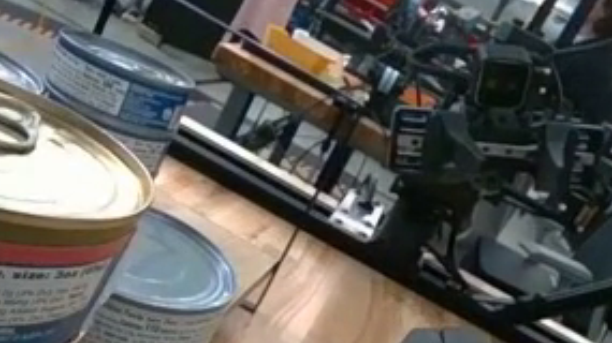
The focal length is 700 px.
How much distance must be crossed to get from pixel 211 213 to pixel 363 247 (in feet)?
0.583

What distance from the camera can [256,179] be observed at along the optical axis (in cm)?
80.7

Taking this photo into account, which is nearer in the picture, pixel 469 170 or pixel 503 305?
pixel 469 170

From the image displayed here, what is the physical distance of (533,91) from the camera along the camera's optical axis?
1.954ft

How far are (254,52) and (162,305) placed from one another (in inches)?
68.32

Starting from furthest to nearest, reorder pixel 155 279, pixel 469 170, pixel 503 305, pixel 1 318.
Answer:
pixel 503 305 > pixel 469 170 > pixel 155 279 > pixel 1 318

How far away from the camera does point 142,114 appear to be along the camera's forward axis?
0.439m

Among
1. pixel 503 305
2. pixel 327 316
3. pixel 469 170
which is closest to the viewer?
pixel 469 170

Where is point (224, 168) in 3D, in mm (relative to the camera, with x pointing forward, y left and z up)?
(789, 88, 2)

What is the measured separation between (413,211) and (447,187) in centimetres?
4.5

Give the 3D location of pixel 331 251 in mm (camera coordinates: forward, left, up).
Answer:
(749, -29, -87)

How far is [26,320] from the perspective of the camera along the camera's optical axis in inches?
6.42

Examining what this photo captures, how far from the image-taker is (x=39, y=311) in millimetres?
164

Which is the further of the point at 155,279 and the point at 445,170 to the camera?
the point at 445,170

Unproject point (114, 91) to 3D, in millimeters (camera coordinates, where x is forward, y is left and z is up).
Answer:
(427, 110, 46)

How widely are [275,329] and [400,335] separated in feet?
0.483

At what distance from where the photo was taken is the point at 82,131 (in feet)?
0.704

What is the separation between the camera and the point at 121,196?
0.187m

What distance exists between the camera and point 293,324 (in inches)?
21.69

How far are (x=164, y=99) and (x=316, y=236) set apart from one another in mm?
362

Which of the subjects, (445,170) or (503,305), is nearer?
(445,170)

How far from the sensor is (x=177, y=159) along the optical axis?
2.602 ft

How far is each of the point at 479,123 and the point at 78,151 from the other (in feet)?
1.474
